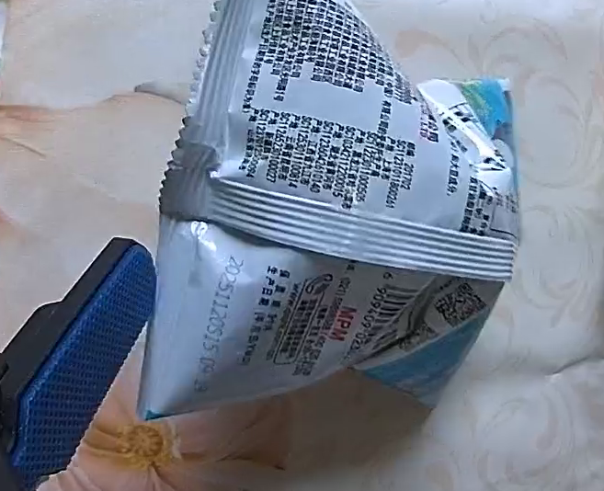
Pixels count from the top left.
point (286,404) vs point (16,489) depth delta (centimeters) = 13.0
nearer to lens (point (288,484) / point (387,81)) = point (387,81)
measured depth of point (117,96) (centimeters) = 17.0
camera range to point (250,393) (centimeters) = 13.0
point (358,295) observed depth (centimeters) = 12.2
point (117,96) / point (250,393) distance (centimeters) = 10.1
